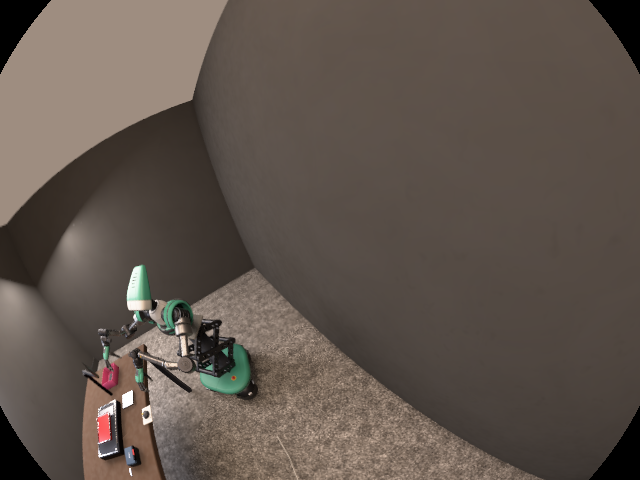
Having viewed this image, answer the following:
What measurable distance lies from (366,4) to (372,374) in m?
2.021

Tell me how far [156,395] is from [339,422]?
202.3cm

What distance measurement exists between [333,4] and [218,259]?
3.185 metres

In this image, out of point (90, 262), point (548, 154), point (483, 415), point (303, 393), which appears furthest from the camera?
point (90, 262)

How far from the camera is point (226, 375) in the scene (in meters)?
1.471

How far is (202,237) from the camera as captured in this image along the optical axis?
2742 millimetres

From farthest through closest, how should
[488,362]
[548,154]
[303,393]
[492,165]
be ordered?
1. [303,393]
2. [488,362]
3. [492,165]
4. [548,154]

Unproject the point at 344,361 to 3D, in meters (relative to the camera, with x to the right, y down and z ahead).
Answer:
(0.213, 1.057, 1.680)

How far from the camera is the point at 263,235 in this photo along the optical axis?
1.926m

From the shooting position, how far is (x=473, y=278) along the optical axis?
0.466 m

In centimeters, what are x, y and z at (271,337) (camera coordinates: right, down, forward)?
(-51.0, 102.6, 209.1)

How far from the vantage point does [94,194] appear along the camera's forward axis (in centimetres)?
162.7

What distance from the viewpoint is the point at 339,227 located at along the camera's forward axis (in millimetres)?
876

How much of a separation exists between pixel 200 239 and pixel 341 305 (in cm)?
236.4

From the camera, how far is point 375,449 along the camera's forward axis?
0.950m

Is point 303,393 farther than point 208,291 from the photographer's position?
No

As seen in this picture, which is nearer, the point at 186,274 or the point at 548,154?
the point at 548,154

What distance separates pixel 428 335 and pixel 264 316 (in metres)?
2.054

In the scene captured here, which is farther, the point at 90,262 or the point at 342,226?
the point at 90,262

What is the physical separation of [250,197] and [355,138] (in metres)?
1.318

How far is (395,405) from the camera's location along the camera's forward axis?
121.3 cm

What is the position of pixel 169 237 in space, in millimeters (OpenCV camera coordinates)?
(-2029, -34, 2445)

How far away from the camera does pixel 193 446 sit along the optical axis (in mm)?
1028
